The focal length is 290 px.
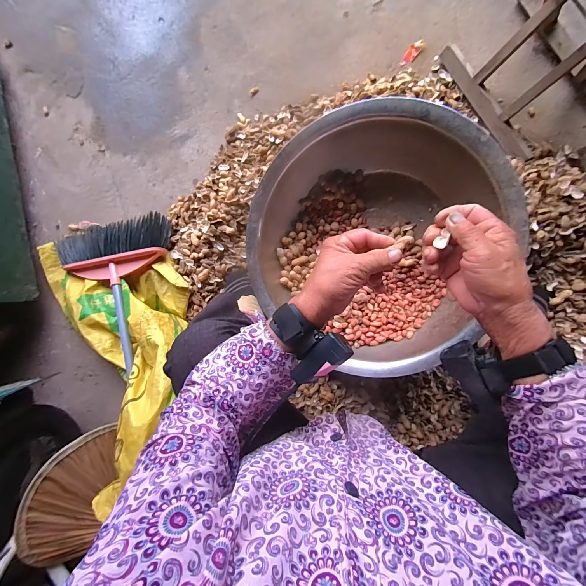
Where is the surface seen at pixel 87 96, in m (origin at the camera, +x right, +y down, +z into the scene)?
(-0.599, -0.572, 0.836)

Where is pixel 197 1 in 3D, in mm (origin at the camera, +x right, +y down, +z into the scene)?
(-256, -779, 766)

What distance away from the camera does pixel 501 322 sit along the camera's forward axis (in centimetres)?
27.1

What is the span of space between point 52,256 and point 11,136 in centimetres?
38.3

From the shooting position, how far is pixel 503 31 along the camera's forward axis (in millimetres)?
660

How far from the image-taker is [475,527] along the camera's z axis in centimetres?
24.6

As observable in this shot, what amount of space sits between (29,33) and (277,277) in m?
1.074

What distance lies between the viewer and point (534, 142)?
661 mm

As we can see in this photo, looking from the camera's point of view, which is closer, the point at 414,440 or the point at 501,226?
the point at 501,226

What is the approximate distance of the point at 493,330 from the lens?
0.921 feet

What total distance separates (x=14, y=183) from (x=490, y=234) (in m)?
1.141

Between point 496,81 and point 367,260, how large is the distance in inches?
27.21

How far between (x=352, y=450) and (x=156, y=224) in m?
0.669

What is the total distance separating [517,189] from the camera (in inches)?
15.47

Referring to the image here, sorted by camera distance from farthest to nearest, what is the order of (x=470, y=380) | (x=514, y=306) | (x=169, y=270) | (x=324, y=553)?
(x=169, y=270) → (x=470, y=380) → (x=514, y=306) → (x=324, y=553)

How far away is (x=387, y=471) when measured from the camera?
301 mm

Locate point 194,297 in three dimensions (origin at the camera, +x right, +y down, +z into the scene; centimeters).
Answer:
(-25.0, 1.2, 73.0)

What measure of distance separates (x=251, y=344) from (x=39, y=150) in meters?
1.053

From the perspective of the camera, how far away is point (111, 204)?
842 millimetres

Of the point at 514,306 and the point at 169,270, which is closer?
the point at 514,306

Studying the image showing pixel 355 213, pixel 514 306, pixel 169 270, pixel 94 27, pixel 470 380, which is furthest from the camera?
pixel 94 27

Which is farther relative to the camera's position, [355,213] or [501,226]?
[355,213]

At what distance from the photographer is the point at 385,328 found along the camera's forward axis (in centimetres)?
58.1
